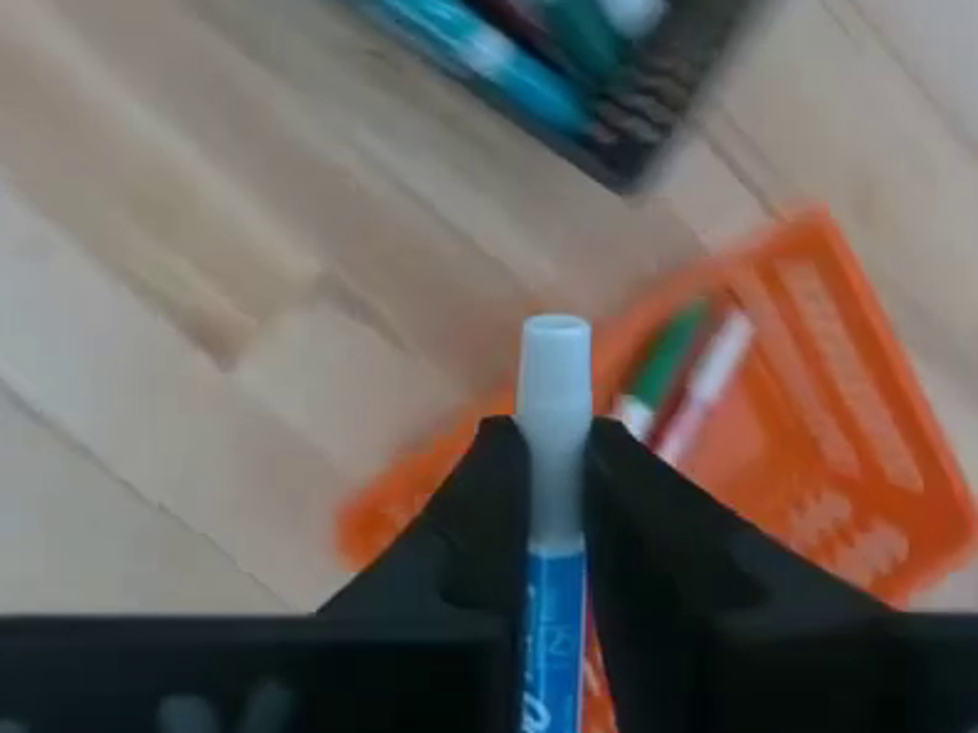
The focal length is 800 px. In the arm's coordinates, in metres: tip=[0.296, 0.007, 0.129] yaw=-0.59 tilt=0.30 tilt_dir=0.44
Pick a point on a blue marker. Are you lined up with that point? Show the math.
Blue marker: pixel (547, 443)
Where the gripper would land: (434, 321)
Error right in the image ≈ -0.004 m
Error up in the image ≈ 0.004 m
Image right, in the arm's axes = (cos(yaw), sin(yaw)) = (cos(-0.59), sin(-0.59)) = (0.831, -0.556)
Image up, in the arm's axes = (-sin(yaw), cos(yaw)) = (0.556, 0.831)
Move = error right × image right + error up × image up = -0.004 × (0.831, -0.556) + 0.004 × (0.556, 0.831) = (-0.001, 0.006) m
Target = tip + move = (0.296, 0.007) + (-0.001, 0.006) = (0.295, 0.013) m
Length of the move = √((-0.001)² + 0.006²) = 0.006 m
Lined up (within 0.02 m)? 0.006 < 0.02, so yes
